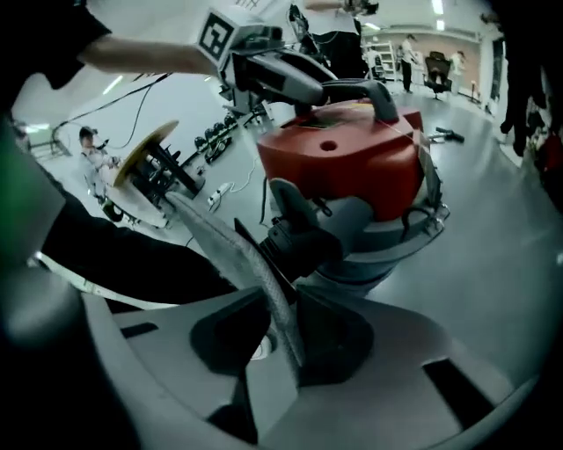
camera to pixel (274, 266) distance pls 11.5 centimetres
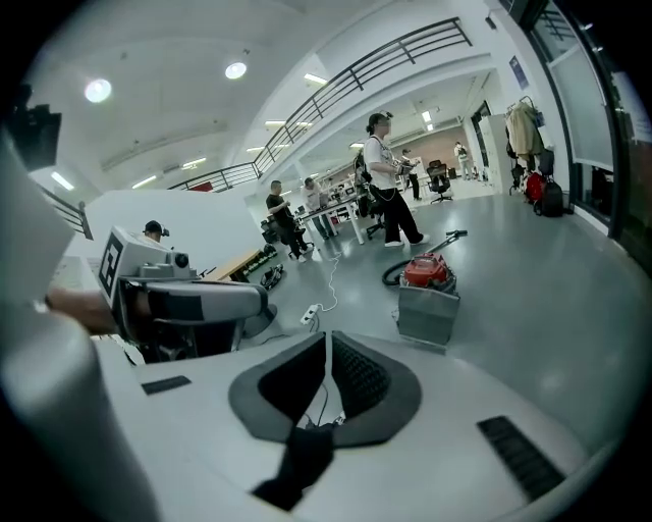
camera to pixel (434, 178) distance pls 337.4 centimetres
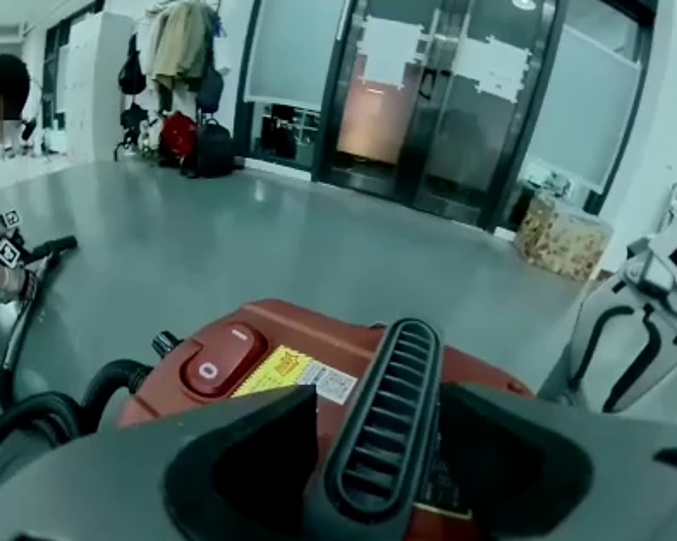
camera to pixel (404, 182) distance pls 220.7 centimetres
